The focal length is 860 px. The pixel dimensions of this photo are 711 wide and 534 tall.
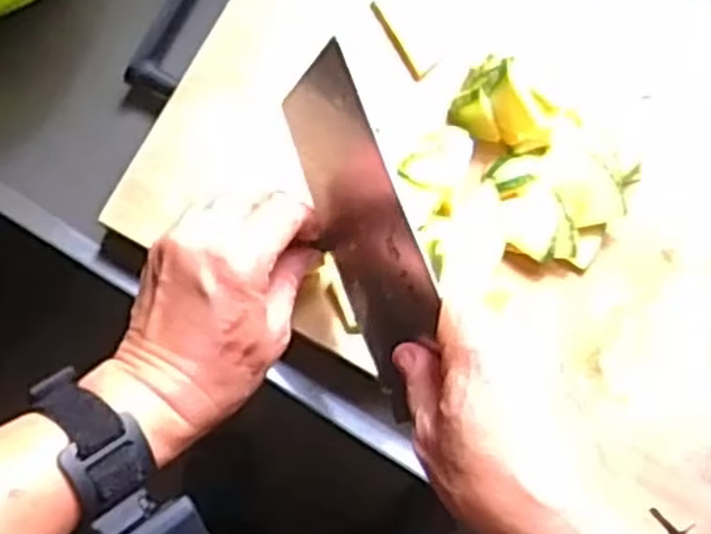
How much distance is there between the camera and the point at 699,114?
0.484 meters

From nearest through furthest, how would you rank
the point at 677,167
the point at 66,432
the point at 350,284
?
1. the point at 66,432
2. the point at 350,284
3. the point at 677,167

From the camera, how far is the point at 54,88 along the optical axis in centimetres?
50.0

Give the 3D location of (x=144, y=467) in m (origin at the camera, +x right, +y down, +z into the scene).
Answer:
(-0.087, 0.084, 0.353)

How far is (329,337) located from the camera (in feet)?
1.488

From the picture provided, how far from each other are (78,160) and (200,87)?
83 mm

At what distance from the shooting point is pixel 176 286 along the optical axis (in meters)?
0.372

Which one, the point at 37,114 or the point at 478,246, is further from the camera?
the point at 37,114

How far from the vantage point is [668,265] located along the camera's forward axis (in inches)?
18.40

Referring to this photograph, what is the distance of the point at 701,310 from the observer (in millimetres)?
468

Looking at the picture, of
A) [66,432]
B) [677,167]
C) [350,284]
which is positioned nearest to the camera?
[66,432]

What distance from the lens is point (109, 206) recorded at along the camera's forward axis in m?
0.457

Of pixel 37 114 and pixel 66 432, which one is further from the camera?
pixel 37 114

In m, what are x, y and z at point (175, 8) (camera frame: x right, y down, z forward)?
(-0.101, -0.144, 0.487)

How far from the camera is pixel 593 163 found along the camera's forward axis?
454 millimetres

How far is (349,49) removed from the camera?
18.98 inches

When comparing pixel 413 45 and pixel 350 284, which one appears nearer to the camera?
pixel 350 284

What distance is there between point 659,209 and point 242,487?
0.900 meters

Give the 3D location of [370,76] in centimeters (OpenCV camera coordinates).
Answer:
(0.8, -10.5, 48.2)

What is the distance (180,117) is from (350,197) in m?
0.118

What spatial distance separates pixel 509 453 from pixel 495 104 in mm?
182

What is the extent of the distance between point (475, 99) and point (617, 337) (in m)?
0.150

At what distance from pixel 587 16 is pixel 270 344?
0.857 ft
